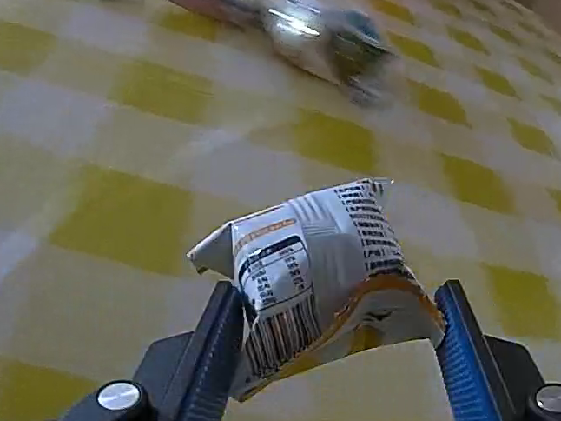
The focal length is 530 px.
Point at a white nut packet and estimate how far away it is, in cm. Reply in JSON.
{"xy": [323, 278], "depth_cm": 10.5}
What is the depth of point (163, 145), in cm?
26.8
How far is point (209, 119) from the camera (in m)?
0.30
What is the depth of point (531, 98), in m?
0.59
